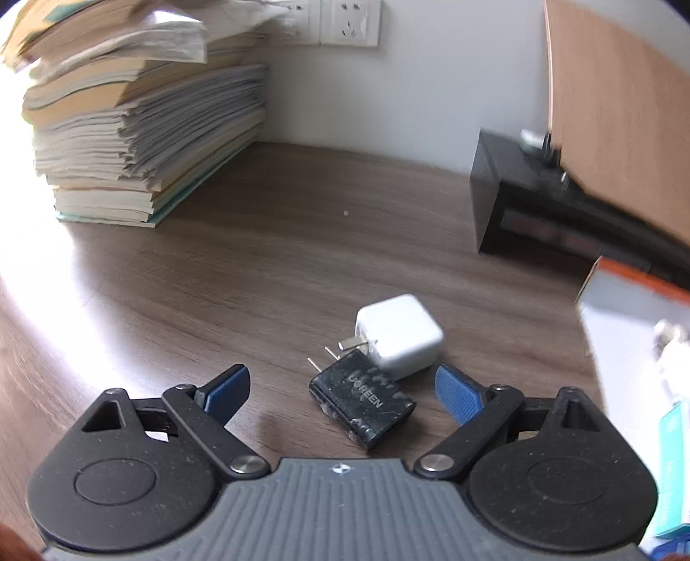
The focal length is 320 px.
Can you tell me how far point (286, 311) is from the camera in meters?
0.218

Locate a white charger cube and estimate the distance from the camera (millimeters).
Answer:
[399, 336], 172 millimeters

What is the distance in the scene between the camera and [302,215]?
30.8cm

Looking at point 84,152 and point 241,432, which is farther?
point 84,152

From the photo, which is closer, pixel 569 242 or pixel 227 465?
pixel 227 465

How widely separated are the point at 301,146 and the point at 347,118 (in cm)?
8.3

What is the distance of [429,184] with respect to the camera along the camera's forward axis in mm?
384

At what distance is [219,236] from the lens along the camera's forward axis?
0.277 meters

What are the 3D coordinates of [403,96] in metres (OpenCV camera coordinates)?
(0.085, -0.281, 0.389)

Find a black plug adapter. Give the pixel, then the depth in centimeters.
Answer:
[362,402], 15.0 centimeters

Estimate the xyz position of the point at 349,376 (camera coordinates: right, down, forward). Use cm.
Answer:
(0.3, 4.2, 15.9)

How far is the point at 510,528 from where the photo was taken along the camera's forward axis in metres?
0.038

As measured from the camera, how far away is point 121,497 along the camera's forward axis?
1.64 inches

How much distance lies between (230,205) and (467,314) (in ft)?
0.836

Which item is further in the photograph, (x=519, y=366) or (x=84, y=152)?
(x=84, y=152)

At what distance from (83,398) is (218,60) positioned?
0.404m

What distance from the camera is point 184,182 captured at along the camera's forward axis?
12.55 inches

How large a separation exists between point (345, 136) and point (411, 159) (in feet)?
0.352

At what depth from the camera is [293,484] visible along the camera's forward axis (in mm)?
55
